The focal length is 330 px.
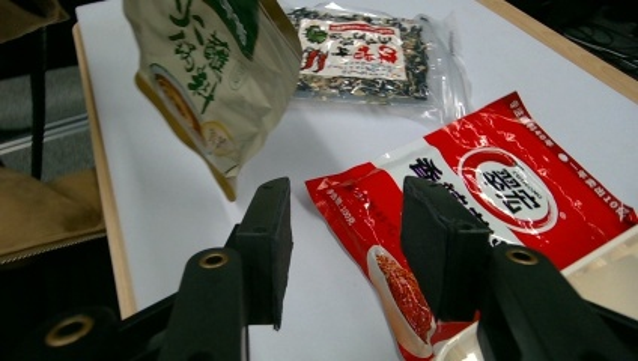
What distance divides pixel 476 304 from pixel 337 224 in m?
0.175

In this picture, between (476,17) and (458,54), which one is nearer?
(458,54)

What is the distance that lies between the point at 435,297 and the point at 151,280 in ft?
0.713

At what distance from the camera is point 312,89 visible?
0.332m

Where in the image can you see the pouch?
(218, 83)

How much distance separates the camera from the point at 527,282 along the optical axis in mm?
60

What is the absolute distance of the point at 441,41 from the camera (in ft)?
1.282

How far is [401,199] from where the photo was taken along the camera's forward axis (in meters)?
0.255

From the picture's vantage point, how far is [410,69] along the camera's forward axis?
34.9cm

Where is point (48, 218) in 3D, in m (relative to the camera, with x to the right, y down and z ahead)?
(-0.241, 0.034, 0.290)

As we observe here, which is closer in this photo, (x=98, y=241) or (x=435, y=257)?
(x=435, y=257)

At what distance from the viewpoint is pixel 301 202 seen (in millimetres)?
270

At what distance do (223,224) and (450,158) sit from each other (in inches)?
7.93

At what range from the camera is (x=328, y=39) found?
0.374 meters

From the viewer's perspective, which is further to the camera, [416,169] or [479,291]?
[416,169]

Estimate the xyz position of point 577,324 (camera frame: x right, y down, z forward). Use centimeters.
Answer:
(4.0, 2.2, 5.1)

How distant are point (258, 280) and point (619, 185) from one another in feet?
1.148

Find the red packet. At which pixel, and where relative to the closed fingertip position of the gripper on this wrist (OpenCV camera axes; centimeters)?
(489, 187), offset (13.3, -0.1, 15.7)

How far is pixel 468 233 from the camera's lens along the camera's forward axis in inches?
2.77
